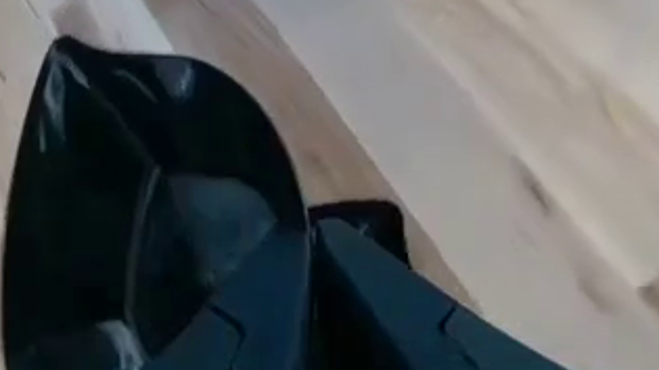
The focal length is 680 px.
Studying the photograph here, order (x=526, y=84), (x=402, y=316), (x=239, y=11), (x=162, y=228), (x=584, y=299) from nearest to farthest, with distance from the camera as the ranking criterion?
1. (x=402, y=316)
2. (x=162, y=228)
3. (x=584, y=299)
4. (x=526, y=84)
5. (x=239, y=11)

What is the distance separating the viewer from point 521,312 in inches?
9.42

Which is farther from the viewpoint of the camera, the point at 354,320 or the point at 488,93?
the point at 488,93

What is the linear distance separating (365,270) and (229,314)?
0.020 meters

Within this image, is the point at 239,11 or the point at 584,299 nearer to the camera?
the point at 584,299

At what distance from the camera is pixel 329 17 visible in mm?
289

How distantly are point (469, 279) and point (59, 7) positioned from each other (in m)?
0.233

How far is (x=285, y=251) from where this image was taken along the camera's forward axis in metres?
0.092

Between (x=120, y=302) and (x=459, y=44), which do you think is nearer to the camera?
(x=120, y=302)

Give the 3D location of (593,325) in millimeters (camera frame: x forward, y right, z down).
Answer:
(234, 84, 45)

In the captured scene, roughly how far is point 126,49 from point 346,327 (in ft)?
0.837

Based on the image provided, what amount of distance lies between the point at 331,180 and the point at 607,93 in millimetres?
105

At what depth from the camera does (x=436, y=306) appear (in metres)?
0.077

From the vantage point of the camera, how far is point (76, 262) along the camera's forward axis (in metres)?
0.151

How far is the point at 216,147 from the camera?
0.457 feet

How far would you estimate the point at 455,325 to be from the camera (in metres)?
0.072

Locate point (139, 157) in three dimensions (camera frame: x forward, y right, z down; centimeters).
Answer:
(14.3, -4.1, -0.6)

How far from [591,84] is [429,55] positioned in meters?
0.060

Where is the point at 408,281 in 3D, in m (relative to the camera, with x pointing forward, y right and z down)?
(0.083, 0.009, 0.011)

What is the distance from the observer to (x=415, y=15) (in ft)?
0.921

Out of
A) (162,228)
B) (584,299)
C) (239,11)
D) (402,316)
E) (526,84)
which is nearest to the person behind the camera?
(402,316)

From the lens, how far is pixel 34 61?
31.5cm

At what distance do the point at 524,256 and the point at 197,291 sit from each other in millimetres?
139
